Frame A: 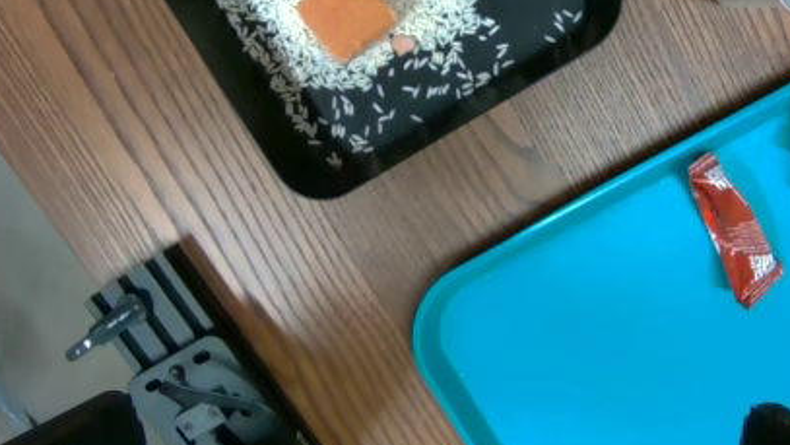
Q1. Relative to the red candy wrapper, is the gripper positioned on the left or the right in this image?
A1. left

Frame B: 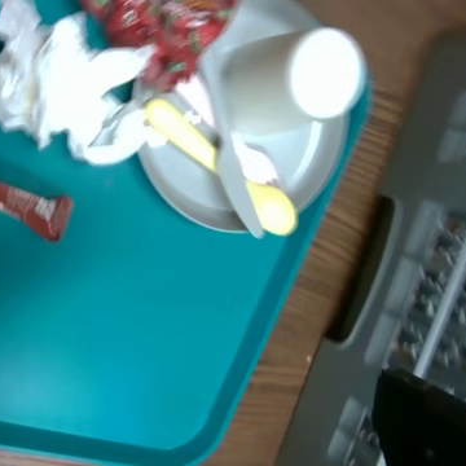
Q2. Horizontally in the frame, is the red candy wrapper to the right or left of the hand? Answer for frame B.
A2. left

